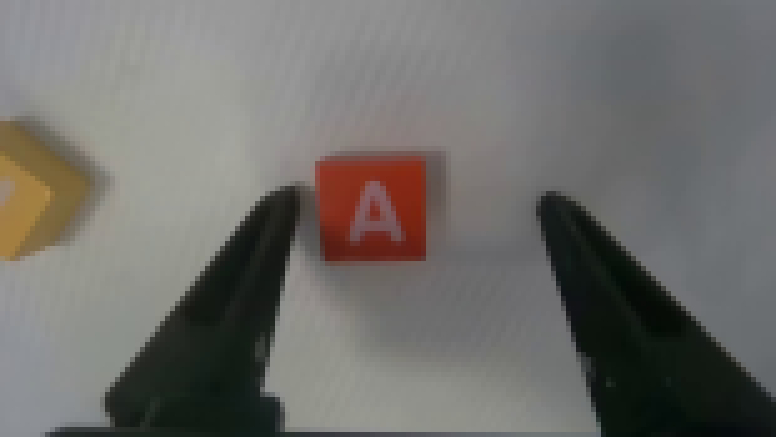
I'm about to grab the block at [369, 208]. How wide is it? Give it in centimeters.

2.9

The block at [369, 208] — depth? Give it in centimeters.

11.0

